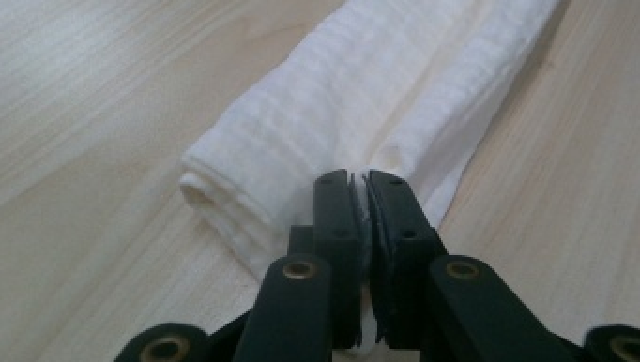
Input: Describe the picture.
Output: A black two-jawed gripper is closed at the edge of a folded white cloth lying on a pale wood-grain surface.
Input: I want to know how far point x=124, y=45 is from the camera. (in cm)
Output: 15.5
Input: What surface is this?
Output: It is a light surface with a wood-grain look.
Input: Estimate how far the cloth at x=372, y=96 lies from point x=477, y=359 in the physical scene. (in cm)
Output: 8.7
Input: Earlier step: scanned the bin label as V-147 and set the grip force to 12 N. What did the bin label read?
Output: The bin label read V-147.
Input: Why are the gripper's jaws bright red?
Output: They aren't red; they're black.
